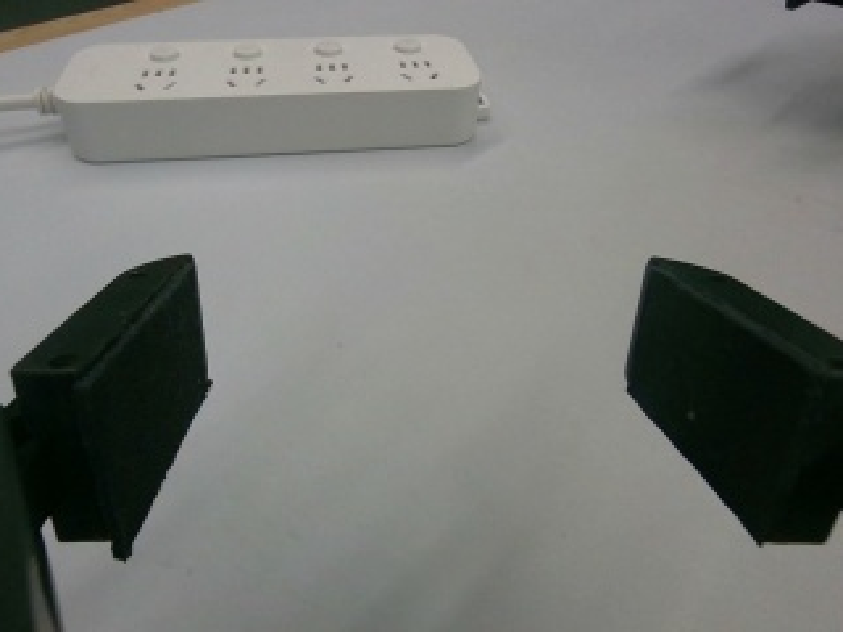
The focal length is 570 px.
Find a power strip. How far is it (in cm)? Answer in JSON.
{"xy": [188, 98], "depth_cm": 25.9}
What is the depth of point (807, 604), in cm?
14.2
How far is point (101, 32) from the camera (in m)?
0.393
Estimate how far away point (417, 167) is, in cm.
28.1
